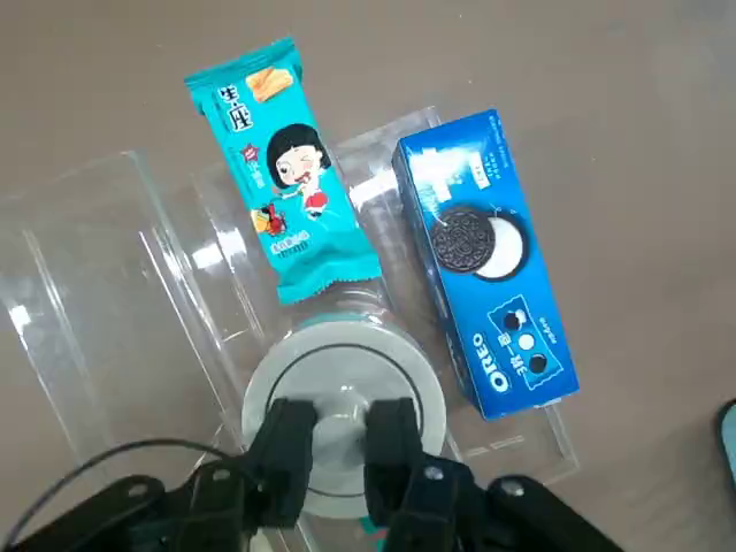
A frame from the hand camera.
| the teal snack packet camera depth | 211 millimetres |
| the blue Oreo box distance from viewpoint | 261 millimetres |
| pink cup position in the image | Not in frame |
